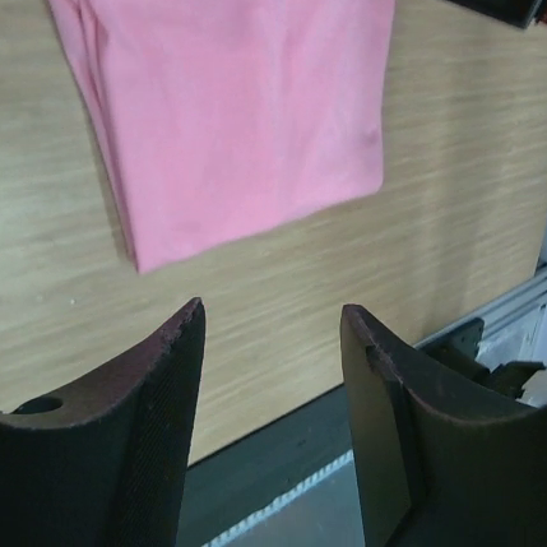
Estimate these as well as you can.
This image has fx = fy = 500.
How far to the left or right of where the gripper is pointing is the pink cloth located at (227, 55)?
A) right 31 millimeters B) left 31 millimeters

B

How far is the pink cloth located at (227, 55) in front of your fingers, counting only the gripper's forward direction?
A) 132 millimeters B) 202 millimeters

B

